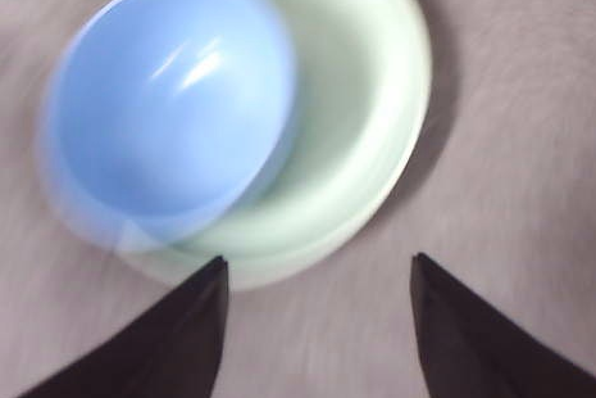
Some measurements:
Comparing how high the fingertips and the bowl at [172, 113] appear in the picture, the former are lower.
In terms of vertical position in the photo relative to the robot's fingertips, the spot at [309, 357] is further down.
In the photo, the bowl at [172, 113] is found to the left of the gripper.
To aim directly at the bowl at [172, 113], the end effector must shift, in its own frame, down.
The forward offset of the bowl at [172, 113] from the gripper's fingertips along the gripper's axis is 21.3 cm.
